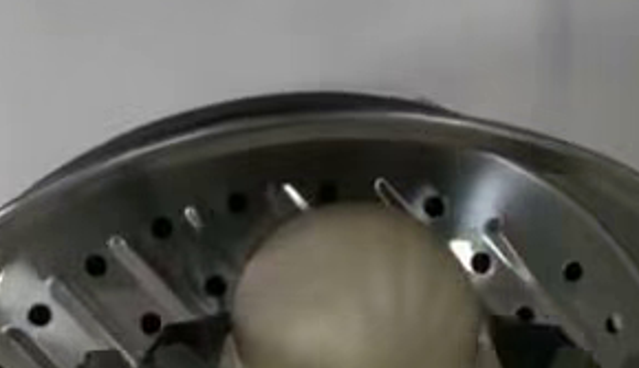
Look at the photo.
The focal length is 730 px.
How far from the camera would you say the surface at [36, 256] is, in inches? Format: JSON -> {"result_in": 8.4}
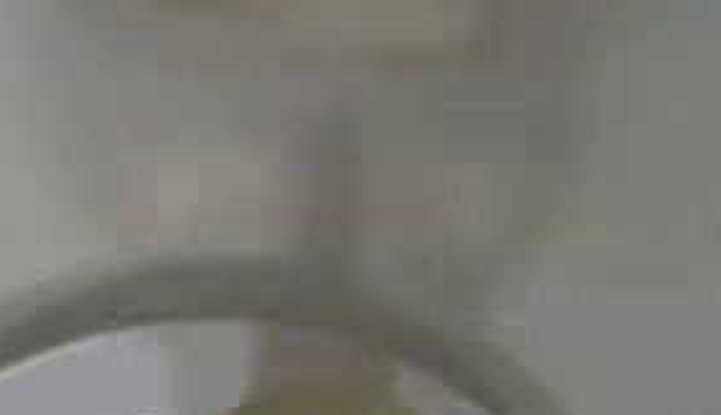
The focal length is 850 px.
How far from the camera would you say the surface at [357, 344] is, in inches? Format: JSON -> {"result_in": 11.4}
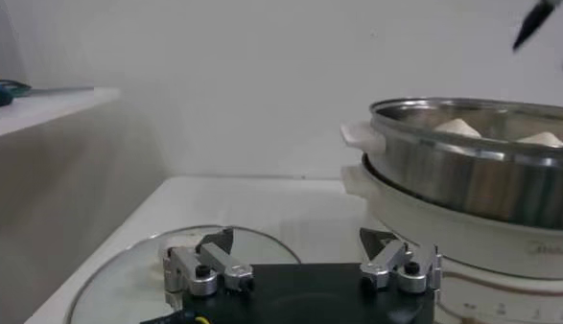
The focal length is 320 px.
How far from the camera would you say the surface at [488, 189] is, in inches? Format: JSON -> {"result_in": 11.1}
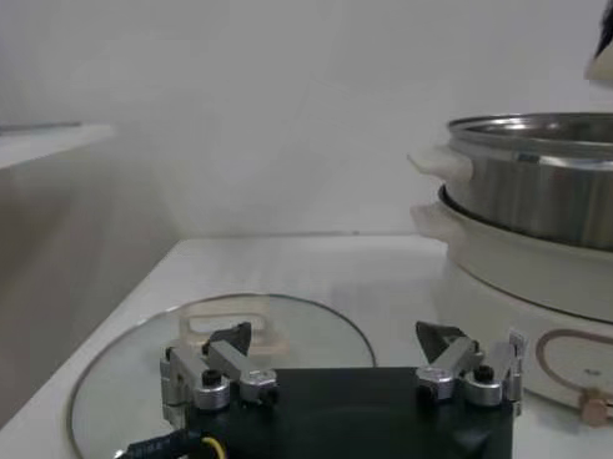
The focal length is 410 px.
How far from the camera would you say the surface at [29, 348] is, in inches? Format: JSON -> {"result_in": 36.1}
